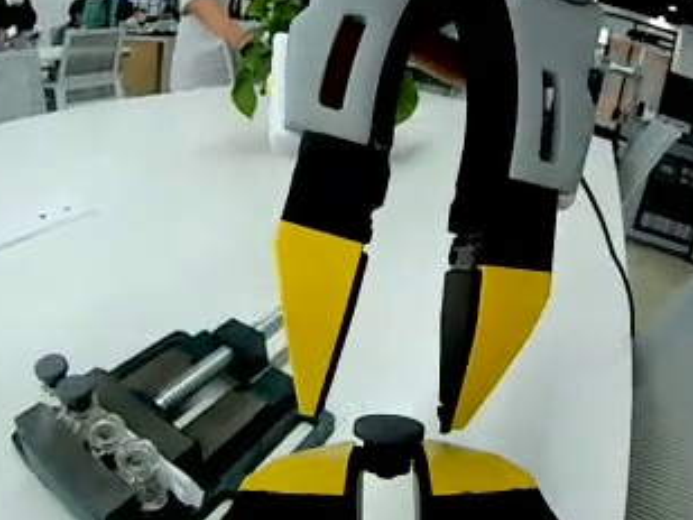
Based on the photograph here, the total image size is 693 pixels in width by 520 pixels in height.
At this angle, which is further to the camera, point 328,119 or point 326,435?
point 326,435

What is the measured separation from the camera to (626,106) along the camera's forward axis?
172.92 inches

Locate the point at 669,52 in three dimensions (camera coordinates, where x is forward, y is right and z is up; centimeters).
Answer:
(458.5, 408.5, 262.4)

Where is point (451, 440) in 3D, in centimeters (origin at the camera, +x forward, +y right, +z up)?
(27.6, 6.4, -11.3)

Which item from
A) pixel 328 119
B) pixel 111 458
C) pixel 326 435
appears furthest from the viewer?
pixel 326 435

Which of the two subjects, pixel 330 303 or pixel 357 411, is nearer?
pixel 330 303

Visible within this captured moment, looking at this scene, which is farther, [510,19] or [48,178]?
[48,178]

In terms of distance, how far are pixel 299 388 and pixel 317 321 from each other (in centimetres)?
1.9

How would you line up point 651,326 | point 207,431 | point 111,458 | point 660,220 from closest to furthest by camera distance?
point 111,458 → point 207,431 → point 651,326 → point 660,220

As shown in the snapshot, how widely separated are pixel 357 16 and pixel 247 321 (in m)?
0.290

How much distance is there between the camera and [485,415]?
29.7cm

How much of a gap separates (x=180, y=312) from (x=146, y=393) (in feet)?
0.399

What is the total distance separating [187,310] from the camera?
0.366m

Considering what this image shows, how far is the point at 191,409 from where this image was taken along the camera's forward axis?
245 mm

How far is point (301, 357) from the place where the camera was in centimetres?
11.4

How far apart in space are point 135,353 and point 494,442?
0.251 metres

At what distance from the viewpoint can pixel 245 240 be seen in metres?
0.488

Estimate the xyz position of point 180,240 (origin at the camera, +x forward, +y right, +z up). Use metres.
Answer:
(0.471, -0.172, 0.019)

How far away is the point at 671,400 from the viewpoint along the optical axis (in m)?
0.291

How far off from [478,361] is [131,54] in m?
4.376

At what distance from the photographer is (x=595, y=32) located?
114 millimetres

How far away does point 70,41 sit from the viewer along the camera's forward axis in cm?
229.2

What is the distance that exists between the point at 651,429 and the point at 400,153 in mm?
699
